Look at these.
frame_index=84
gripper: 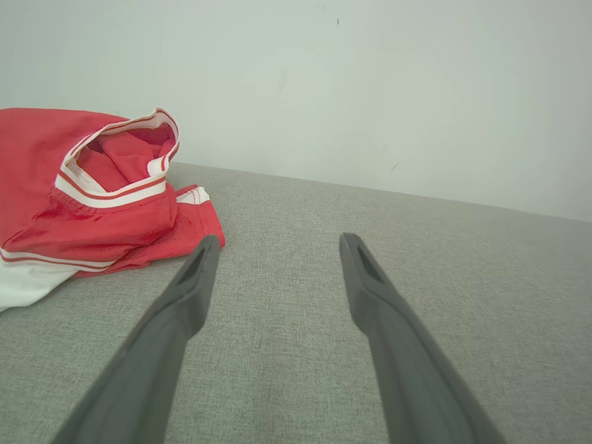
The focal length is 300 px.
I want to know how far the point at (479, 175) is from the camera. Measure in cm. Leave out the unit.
69.4

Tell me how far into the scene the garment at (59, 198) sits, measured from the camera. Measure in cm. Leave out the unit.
21.0

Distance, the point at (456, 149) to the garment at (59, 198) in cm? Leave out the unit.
70.9

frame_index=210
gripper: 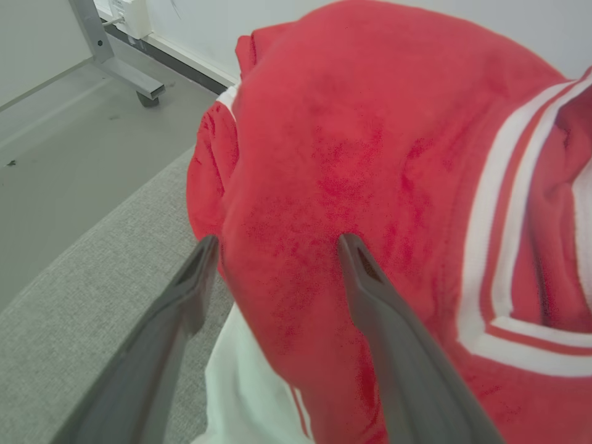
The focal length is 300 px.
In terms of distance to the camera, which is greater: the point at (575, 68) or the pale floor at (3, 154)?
pale floor at (3, 154)

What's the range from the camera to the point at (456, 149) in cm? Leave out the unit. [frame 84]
66.6

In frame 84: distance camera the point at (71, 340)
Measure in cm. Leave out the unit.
18.4

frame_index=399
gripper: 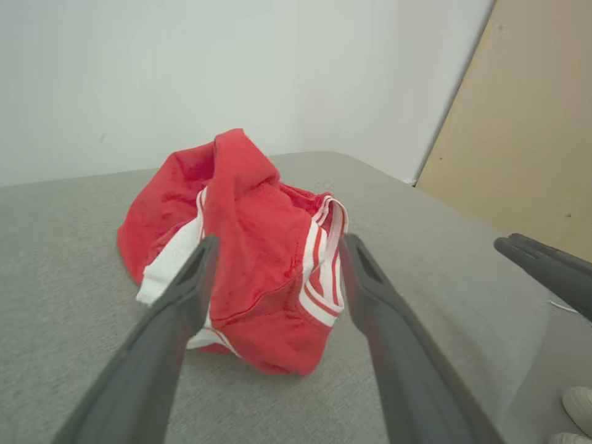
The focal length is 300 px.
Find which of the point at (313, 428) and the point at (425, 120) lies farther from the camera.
point at (425, 120)

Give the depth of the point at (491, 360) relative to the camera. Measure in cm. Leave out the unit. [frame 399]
29.5

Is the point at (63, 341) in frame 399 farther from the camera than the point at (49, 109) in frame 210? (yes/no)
No

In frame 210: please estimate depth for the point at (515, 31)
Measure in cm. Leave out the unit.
36.7

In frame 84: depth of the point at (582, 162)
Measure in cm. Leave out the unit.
69.2

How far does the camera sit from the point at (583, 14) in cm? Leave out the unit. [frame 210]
32.7

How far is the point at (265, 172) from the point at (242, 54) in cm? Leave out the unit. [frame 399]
52.4

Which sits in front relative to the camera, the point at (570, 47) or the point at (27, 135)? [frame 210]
point at (570, 47)

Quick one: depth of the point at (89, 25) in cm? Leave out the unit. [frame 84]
52.1

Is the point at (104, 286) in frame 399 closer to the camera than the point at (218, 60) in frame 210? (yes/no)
Yes

